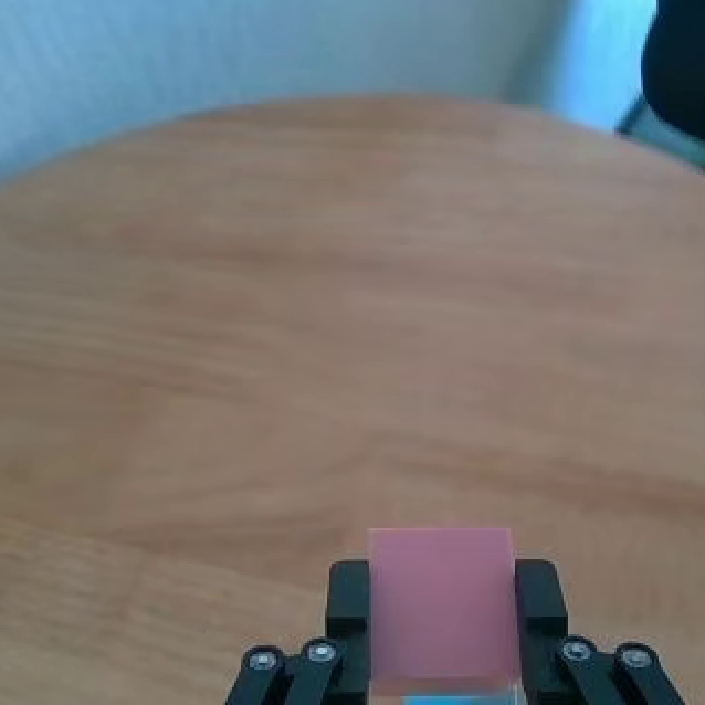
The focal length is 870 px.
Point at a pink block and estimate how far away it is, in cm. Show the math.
Location: (440, 582)
Edge pixels: (444, 529), (444, 692)
Size in the image = 692 - 529 = 163 px
Real size ≈ 3.3 cm
Depth = focal length · real size / size in the image = 870 · 3.3 / 163 = 17.6 cm
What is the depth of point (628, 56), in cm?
152.0
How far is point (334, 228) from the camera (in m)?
0.45
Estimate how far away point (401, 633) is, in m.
0.17
